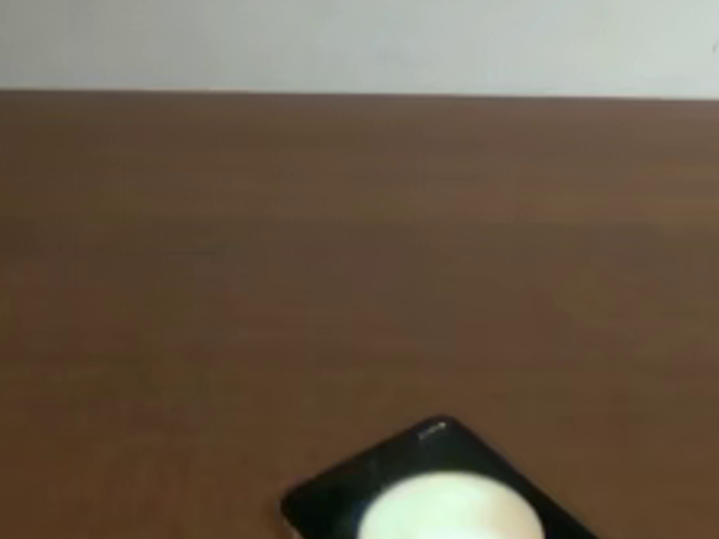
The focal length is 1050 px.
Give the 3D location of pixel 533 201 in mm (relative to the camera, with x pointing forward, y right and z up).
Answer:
(512, 87, 34)

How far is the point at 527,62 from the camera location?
605 millimetres

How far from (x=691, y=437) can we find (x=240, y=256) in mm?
216

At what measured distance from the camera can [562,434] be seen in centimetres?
36.9

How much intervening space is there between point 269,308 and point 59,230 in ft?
0.41

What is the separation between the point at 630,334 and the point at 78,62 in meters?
0.38

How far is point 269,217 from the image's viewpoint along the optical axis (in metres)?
0.51

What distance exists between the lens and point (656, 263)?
45.9 cm

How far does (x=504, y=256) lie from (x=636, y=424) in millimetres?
121

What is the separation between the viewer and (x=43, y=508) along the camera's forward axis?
0.35 m

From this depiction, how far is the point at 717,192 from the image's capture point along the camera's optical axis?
20.11 inches

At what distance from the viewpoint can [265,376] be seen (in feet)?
1.33

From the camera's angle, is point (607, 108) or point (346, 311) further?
point (607, 108)

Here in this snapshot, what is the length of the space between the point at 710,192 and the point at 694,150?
0.05 metres

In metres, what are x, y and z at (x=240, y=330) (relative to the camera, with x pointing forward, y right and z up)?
(0.430, -0.047, -0.024)

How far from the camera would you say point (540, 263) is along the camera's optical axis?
46.3cm

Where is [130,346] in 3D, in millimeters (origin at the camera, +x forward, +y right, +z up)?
(425, -89, -30)

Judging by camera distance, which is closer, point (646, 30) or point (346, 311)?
point (346, 311)

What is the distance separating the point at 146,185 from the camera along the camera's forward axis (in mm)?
540

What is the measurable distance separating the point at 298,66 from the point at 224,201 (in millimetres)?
134
